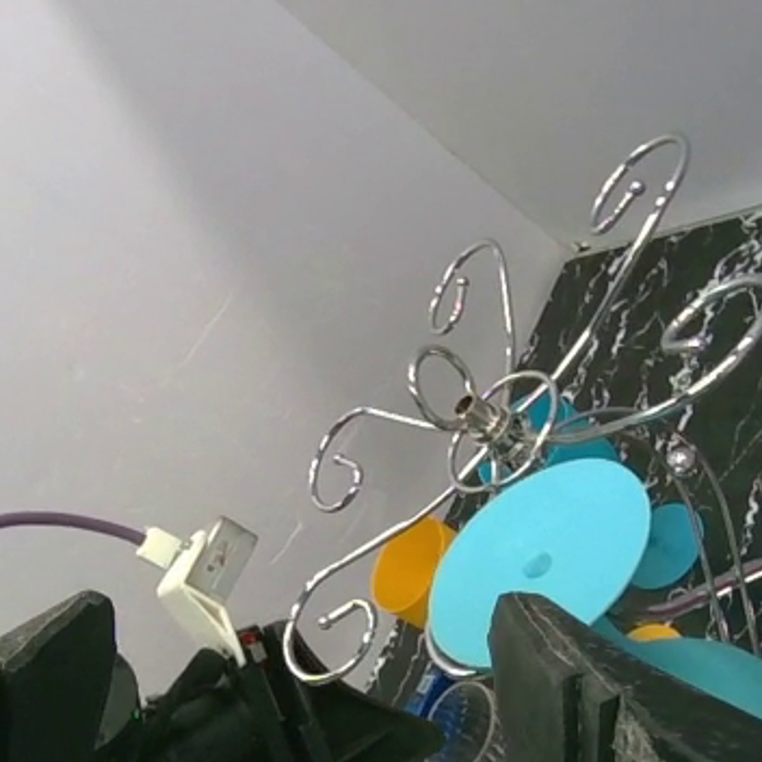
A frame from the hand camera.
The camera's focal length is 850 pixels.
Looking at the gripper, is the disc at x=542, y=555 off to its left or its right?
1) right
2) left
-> 1)
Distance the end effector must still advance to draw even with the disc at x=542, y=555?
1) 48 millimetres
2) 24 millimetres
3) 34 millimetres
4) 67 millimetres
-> 4)
